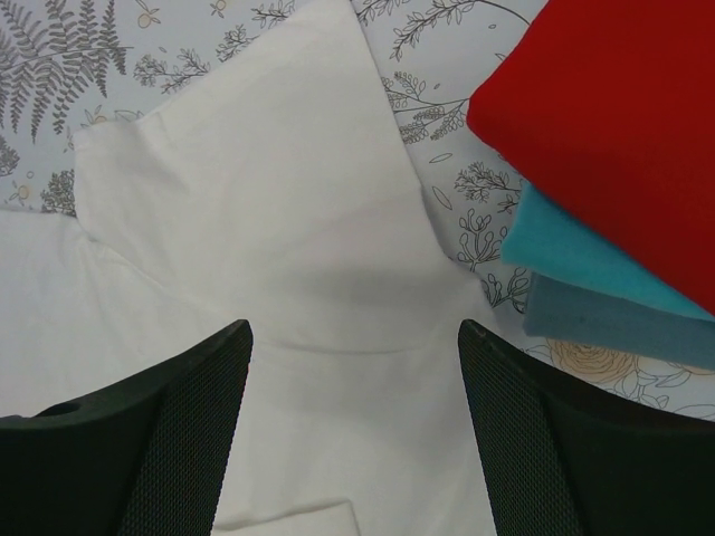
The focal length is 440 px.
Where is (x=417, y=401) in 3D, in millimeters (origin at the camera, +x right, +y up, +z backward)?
(30, -64, -220)

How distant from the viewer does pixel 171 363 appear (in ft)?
0.340

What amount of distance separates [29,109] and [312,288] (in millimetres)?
229

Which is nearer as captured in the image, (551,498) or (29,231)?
(551,498)

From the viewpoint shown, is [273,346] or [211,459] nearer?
[211,459]

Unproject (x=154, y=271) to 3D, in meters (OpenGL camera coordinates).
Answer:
(-0.122, 0.001, -0.263)

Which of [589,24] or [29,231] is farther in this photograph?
[29,231]

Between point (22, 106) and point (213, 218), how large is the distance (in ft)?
0.541

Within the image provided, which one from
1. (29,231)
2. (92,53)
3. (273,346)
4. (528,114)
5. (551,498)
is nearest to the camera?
(551,498)

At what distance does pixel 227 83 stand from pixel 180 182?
6.2 cm

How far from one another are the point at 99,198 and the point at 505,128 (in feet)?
0.804

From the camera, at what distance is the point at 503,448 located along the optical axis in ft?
0.343

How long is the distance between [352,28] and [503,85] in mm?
110

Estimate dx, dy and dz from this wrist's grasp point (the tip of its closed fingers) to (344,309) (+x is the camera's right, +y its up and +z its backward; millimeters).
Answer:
(-5, 0, -78)

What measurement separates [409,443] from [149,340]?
168 millimetres

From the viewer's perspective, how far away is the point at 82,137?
0.880 feet

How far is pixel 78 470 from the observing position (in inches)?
2.33

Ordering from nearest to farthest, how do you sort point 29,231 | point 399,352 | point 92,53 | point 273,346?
point 399,352
point 273,346
point 92,53
point 29,231

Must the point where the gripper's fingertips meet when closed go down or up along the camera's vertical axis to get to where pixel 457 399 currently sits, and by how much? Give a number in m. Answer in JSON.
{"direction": "down", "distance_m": 0.042}

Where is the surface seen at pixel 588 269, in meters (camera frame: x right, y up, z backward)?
(0.078, 0.001, -0.148)

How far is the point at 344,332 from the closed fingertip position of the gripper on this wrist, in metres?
0.080

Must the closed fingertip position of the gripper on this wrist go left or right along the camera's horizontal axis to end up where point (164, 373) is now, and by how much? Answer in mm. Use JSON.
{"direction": "left", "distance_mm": 41}

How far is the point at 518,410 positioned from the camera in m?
0.094

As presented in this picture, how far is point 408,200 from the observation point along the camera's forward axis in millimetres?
212

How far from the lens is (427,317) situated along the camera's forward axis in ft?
0.703

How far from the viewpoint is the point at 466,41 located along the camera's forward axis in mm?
198

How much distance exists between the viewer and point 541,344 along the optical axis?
0.199 m
